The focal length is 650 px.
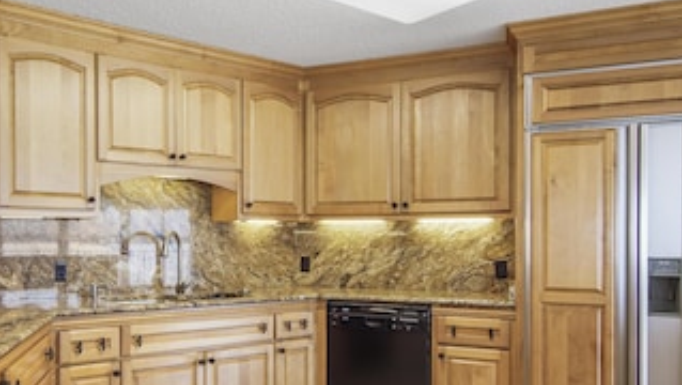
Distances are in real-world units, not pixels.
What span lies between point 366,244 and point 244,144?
1.06 meters

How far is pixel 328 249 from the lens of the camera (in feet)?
14.1

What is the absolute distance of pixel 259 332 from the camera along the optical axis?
341 cm

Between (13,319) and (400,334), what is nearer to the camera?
(13,319)

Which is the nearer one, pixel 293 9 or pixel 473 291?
pixel 293 9

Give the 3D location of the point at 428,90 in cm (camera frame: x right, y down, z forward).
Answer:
(47, -58, 387)

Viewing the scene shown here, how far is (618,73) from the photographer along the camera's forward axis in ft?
11.0

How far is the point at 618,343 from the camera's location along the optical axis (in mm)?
3335

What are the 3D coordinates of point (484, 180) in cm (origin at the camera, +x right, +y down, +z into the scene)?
(75, -6, 377)

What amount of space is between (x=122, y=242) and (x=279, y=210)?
963 mm

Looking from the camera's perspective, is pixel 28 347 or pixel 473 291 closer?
pixel 28 347

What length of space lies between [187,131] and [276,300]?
1.05m

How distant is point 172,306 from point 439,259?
1774mm

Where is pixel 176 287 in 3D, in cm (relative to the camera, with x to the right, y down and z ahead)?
(-97, 56, 368)

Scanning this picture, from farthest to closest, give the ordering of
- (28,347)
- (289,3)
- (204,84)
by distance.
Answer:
1. (204,84)
2. (289,3)
3. (28,347)

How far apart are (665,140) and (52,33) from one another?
2892 mm

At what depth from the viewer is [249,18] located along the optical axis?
3.08m

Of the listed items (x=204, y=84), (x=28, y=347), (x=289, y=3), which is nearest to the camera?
(x=28, y=347)

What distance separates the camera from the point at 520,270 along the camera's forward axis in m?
3.47

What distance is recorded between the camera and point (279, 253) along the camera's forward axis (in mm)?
4234

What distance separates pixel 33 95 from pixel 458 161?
2.31 metres

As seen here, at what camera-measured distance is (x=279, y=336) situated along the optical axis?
139 inches

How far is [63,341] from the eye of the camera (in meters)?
2.62
